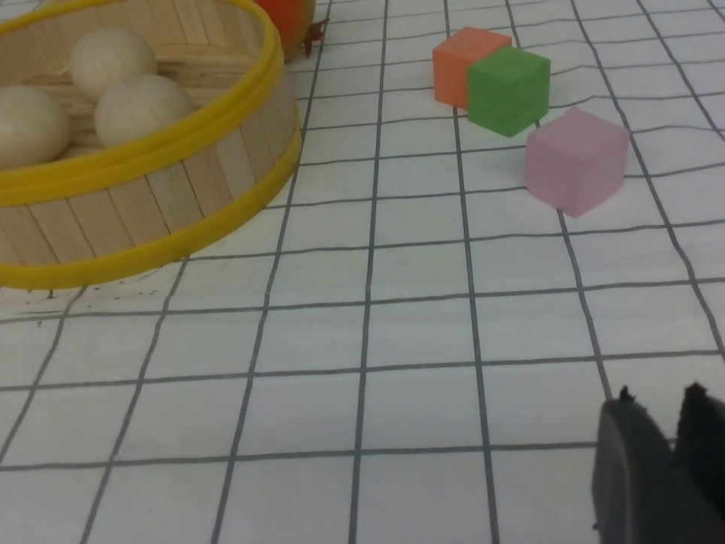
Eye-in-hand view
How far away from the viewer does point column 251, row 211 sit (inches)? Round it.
15 in
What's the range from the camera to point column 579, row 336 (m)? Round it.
0.29 m
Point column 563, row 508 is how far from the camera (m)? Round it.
0.23 m
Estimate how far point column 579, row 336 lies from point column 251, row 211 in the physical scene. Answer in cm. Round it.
19 cm
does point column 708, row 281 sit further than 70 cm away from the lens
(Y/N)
N
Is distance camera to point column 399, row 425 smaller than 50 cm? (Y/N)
Y
